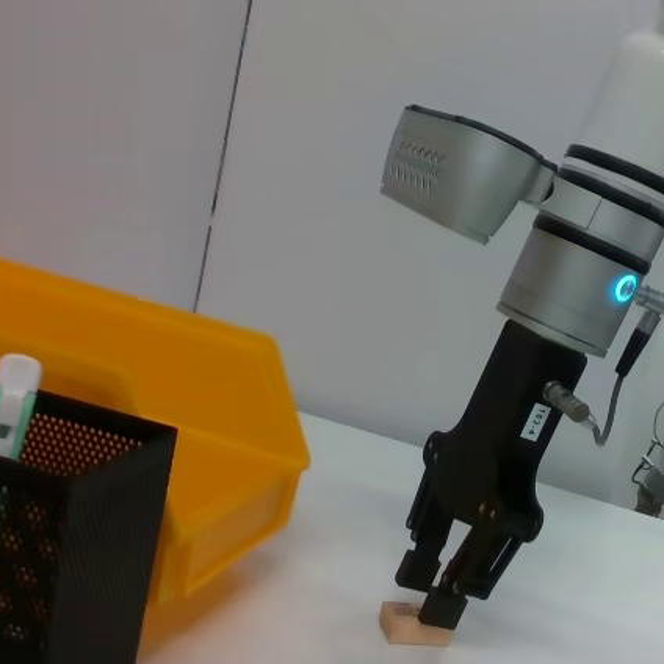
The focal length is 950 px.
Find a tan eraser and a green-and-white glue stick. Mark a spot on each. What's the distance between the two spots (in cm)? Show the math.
Tan eraser: pixel (407, 624), depth ≈ 46.2 cm
Green-and-white glue stick: pixel (5, 409), depth ≈ 34.7 cm
Gap across the image ≈ 17.8 cm
Depth gap = 46.2 - 34.7 = 11.5 cm
Total distance = sqrt(gap across the image^2 + depth gap^2) = sqrt(17.8^2 + 11.5^2) = 21.2 cm
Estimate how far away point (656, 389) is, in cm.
250.0
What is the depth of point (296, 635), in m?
0.45
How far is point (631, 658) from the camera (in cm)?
50.7
